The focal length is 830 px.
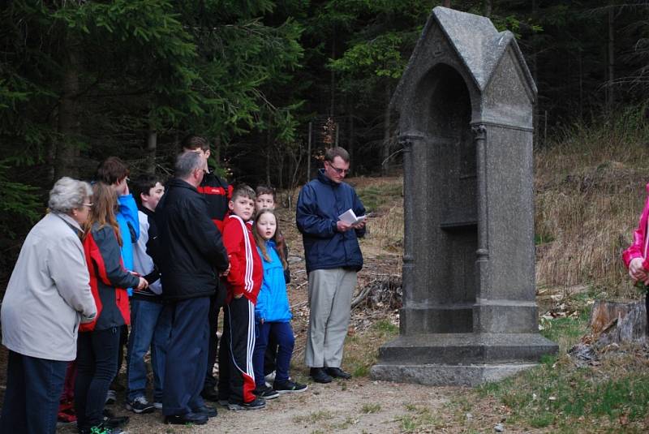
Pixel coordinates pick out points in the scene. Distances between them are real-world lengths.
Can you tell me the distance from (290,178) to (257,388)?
1697 centimetres

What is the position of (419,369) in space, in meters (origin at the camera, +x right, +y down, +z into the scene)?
(0.80, 1.29, 7.00)

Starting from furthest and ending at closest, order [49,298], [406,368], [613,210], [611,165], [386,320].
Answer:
[611,165], [613,210], [386,320], [406,368], [49,298]

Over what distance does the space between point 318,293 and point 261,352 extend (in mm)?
850

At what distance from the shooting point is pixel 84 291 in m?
5.06

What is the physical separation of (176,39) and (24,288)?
4.61 meters

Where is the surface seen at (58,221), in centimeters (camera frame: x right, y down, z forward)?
(-165, 3, 514)

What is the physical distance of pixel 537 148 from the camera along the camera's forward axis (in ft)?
54.2

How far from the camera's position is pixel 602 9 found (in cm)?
2197

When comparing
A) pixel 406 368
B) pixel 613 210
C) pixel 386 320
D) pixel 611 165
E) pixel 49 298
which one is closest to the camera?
pixel 49 298

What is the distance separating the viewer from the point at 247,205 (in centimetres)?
657

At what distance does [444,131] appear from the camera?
8047mm

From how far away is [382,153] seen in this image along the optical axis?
2783 centimetres

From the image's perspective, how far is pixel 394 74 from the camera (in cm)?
1995

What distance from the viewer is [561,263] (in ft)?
33.5

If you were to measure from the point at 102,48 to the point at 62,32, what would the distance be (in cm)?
78

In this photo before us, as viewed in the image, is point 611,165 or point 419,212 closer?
point 419,212

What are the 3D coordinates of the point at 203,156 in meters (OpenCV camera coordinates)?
(-0.97, -0.49, 6.63)

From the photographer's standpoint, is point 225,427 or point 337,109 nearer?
point 225,427

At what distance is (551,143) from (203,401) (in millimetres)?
12850

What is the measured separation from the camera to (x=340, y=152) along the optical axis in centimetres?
750

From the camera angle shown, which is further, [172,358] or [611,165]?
[611,165]

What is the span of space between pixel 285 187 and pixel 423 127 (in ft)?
60.1
